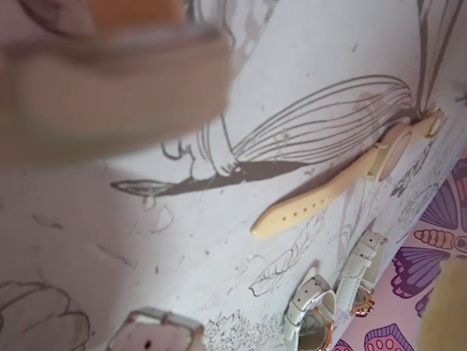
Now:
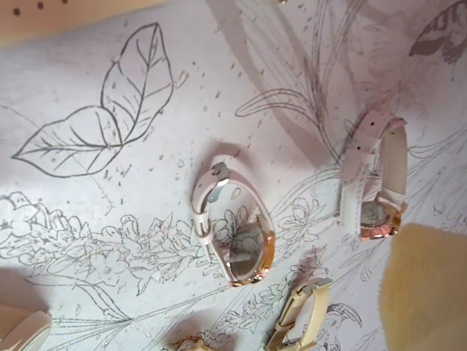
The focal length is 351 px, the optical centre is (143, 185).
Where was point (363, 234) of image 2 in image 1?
[352, 311]
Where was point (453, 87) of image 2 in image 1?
[393, 210]
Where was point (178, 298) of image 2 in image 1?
out of view
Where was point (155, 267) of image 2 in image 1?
[256, 348]
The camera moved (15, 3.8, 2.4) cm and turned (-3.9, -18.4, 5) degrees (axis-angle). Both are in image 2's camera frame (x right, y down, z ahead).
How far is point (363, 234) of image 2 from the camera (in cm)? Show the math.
In image 1: (352, 311)
Lens distortion: small, but non-square pixels can throw off triangulation
Depth by eye ≈ 22.4 cm
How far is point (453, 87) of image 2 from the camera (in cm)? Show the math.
In image 1: (393, 210)
Lens distortion: small, but non-square pixels can throw off triangulation
Depth by eye ≈ 23.9 cm
